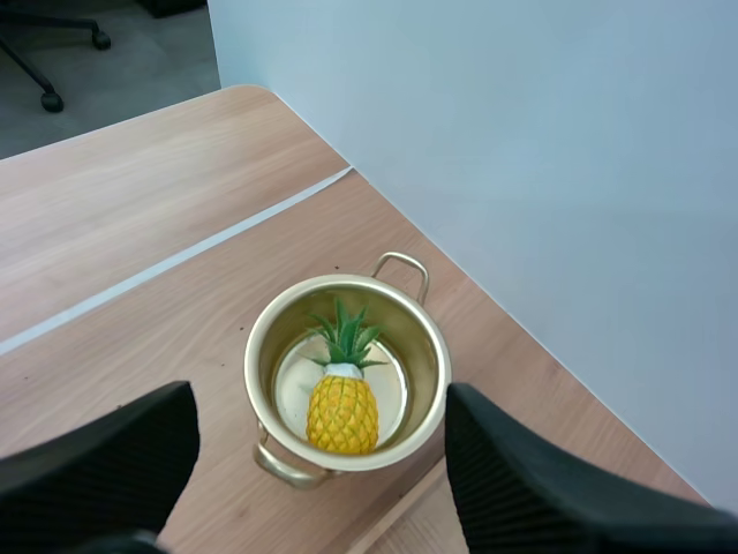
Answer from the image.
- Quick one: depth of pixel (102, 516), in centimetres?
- Roughly 7.8 centimetres from the viewpoint.
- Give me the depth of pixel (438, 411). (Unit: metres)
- Looks like 0.345 metres.
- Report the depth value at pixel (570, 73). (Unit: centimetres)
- The depth is 31.8 centimetres.
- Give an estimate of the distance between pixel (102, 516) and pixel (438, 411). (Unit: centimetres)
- About 29.1 centimetres.
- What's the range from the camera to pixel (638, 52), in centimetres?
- The camera is 27.9 centimetres from pixel (638, 52).
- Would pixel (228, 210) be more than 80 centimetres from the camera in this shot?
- No.
